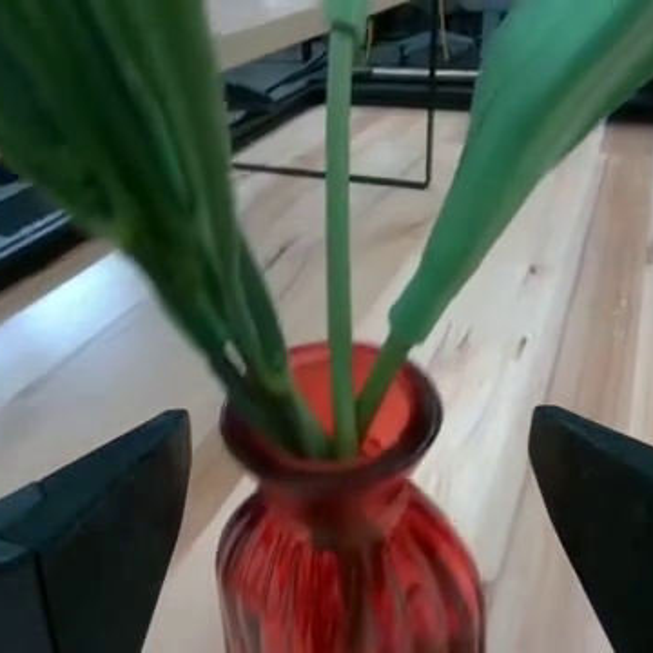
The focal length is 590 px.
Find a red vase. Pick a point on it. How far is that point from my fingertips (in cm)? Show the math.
Where the fingertips would meet: at (366, 435), depth ~ 11.0 cm
Red vase: at (347, 572), depth ~ 10.5 cm
Ahead = object depth - fingertip depth = 10.5 - 11.0 = -0.5 cm
Right of the fingertips ~ -0.4 cm
Down from the fingertips ~ 2.4 cm
Straight-line distance = sqrt(ahead**2 + right**2 + down**2) = sqrt((-0.5)**2 + (-0.4)**2 + 2.4**2) = 2.5 cm
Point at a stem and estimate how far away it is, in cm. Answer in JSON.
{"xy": [341, 46], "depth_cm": 10.8}
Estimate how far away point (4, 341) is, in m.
0.326
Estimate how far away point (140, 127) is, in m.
0.063
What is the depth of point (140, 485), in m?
0.082
